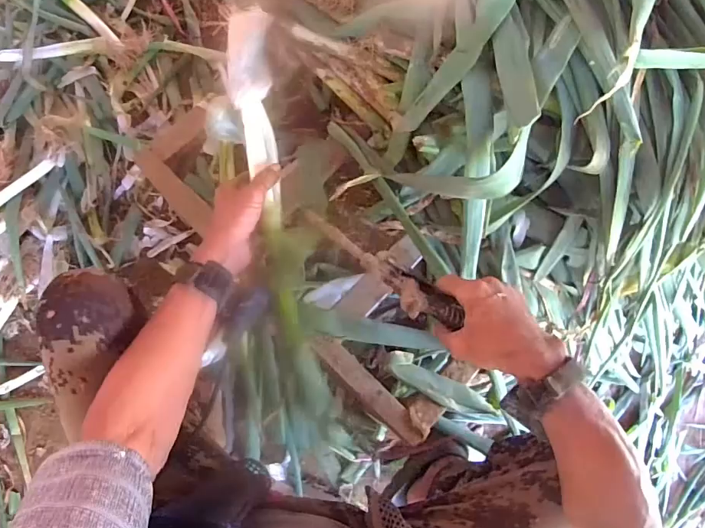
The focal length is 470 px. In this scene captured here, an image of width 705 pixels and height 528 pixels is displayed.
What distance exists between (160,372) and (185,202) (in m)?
0.308

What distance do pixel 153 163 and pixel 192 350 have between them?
0.327 meters

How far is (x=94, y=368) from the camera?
0.380 m

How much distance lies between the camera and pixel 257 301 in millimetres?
495

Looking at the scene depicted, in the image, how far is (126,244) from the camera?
86.2cm

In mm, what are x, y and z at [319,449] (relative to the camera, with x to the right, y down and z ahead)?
(-51, 353, 846)

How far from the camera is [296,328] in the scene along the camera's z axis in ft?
1.745

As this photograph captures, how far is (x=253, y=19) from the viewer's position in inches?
20.64

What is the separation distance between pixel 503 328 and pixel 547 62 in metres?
0.262

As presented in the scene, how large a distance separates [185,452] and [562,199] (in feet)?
1.794

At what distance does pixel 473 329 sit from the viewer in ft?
1.465

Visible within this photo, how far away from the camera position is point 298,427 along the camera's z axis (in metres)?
0.845

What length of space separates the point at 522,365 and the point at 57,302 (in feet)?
1.437

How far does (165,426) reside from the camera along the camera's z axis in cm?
36.9

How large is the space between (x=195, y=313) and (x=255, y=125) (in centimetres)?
25.4

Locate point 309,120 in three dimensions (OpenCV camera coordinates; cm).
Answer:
(-8.8, -31.1, 98.6)

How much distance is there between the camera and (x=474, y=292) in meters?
0.458

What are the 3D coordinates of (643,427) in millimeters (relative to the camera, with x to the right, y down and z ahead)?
(708, 405, 921)
